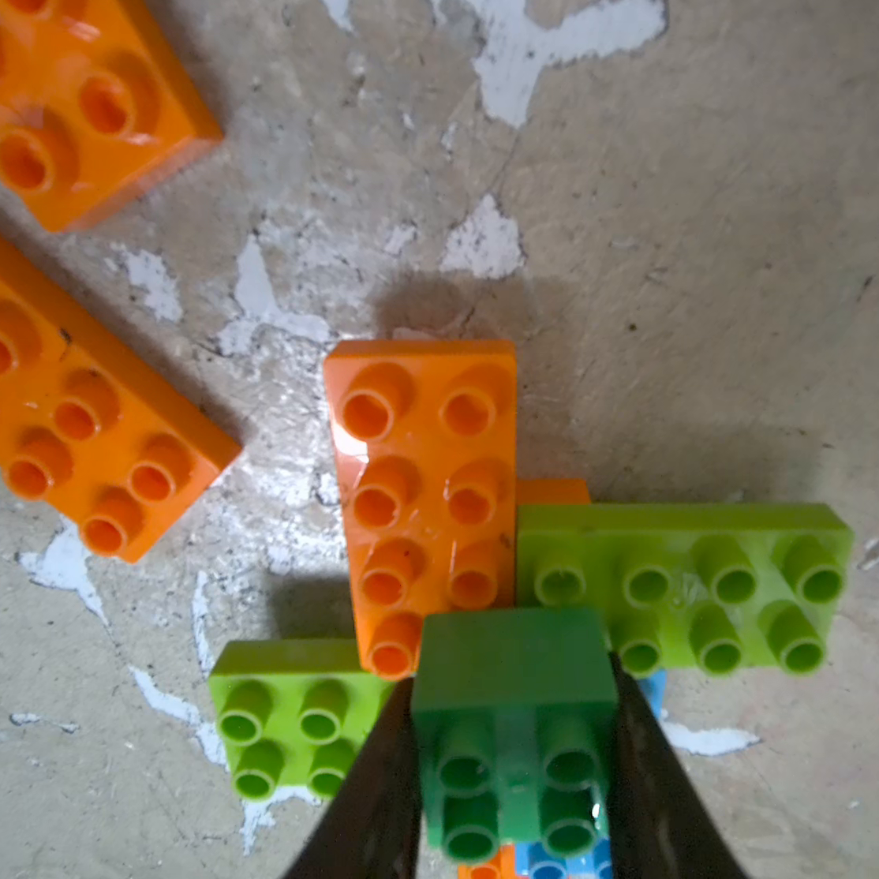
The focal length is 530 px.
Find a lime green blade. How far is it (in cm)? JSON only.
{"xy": [686, 580], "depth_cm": 10.3}
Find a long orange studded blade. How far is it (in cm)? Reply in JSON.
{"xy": [424, 489], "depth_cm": 9.5}
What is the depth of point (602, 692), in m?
0.083
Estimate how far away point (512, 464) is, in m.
0.093
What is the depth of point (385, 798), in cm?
6.9
